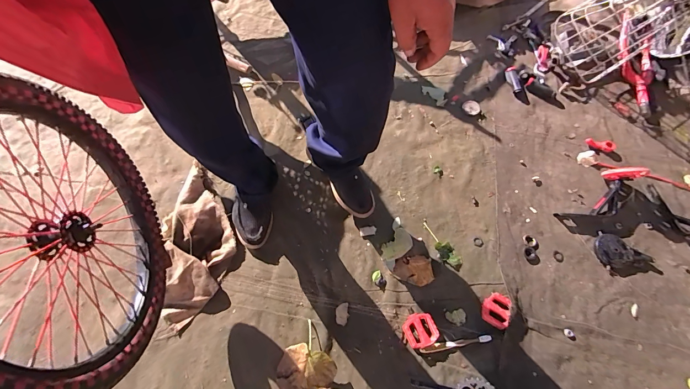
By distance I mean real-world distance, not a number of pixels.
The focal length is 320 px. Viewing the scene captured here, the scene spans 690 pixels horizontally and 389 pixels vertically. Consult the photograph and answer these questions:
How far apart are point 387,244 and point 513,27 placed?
3.285ft

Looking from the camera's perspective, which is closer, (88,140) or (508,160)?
(88,140)

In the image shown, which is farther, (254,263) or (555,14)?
(555,14)

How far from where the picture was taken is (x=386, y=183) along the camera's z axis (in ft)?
3.23

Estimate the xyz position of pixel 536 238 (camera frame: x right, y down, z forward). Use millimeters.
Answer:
(533, 124, 895)

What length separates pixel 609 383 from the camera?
2.452 feet

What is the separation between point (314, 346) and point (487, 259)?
20.10 inches

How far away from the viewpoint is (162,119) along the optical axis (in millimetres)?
514

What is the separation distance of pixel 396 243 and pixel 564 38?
3.455ft

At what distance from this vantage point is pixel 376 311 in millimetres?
831

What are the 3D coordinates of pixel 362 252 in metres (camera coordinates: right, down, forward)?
(0.050, 0.162, 0.894)

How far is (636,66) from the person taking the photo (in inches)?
45.84

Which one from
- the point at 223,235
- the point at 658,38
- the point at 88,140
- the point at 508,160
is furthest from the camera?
the point at 658,38

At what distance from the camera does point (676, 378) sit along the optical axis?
74.7cm

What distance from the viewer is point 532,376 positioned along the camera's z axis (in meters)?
0.76

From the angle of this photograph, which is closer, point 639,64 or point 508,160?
point 508,160

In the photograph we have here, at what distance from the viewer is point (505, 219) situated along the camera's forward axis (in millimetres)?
929

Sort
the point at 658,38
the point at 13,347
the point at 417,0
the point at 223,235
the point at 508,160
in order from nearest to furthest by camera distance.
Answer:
the point at 417,0 < the point at 13,347 < the point at 223,235 < the point at 508,160 < the point at 658,38

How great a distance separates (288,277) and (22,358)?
520 mm

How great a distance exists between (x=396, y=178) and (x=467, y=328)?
1.477ft

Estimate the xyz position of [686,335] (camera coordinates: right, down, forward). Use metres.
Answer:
(0.820, 0.339, 0.774)

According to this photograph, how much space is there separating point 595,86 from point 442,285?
0.92 metres

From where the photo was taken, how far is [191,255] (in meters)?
0.83
